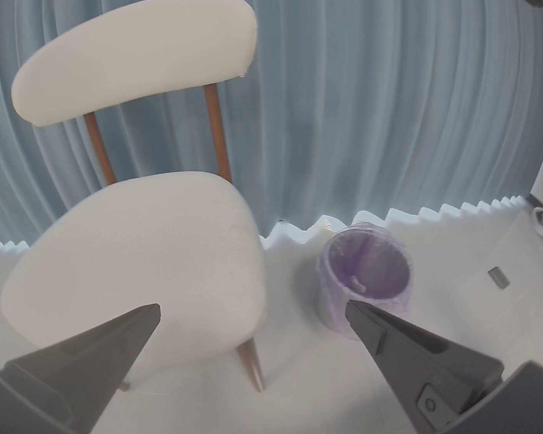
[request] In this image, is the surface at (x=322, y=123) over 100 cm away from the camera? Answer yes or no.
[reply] No.
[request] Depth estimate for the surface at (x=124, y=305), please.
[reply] About 16.9 cm.
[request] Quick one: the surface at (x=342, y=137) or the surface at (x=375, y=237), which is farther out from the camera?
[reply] The surface at (x=342, y=137).
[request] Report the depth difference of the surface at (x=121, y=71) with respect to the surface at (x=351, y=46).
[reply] About -22.7 cm.
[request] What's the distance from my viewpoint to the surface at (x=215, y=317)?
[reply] About 17.2 cm.
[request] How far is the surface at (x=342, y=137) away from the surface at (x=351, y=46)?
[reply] About 31.7 cm.
